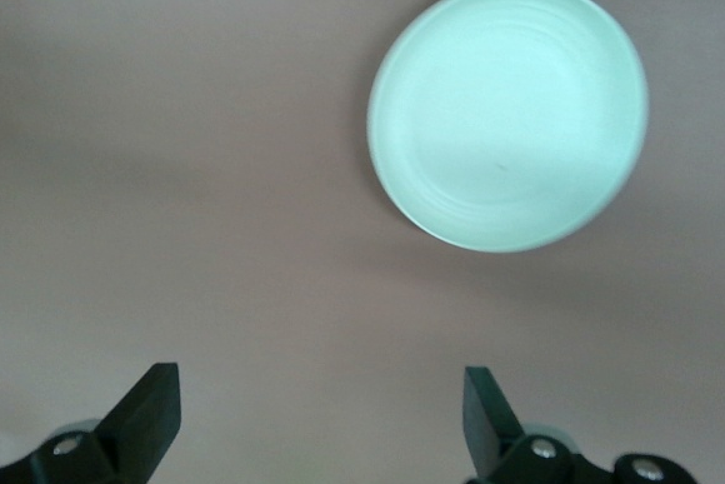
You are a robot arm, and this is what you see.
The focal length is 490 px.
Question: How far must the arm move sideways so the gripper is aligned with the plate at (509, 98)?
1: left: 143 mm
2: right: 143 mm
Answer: 2

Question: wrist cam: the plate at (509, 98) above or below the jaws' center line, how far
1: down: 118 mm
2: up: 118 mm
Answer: 2

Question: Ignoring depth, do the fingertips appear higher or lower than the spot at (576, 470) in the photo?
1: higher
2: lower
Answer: 1

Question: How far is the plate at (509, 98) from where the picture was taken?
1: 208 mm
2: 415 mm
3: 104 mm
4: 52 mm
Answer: 2

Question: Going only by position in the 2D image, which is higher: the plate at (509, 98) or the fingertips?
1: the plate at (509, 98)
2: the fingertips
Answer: 1

